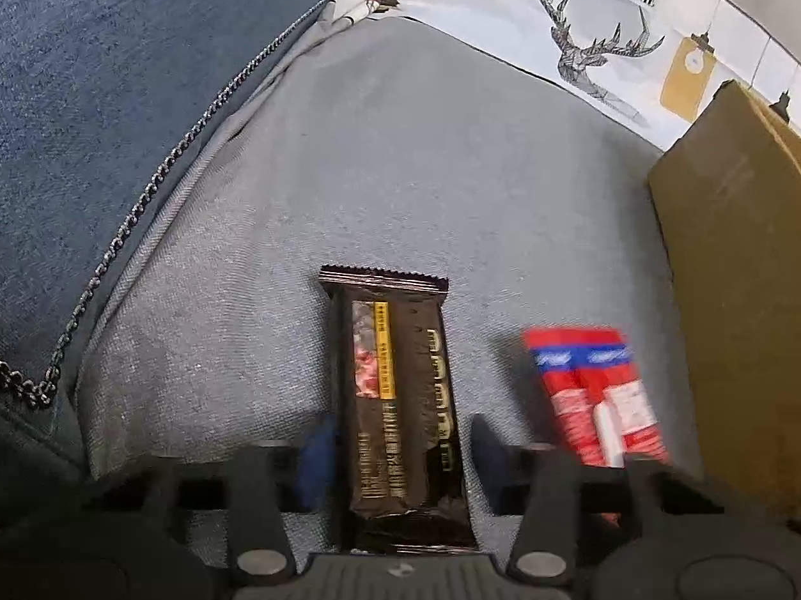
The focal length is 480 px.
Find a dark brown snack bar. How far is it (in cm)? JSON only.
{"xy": [390, 360], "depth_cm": 15.8}
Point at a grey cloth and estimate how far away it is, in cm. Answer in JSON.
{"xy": [394, 147], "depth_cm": 28.0}
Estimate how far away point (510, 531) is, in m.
0.162
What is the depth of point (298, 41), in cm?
30.9
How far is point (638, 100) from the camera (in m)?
0.502
